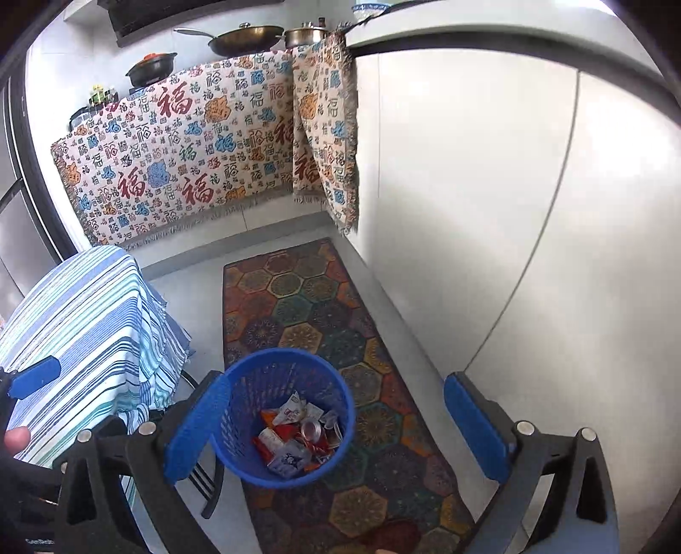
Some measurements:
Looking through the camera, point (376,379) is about 64.4 cm away.
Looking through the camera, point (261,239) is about 103.9 cm away.
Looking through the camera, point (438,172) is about 36.6 cm away.
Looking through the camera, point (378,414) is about 57.8 cm away.
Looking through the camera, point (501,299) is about 32.2 cm away.
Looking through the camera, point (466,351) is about 43.6 cm away.
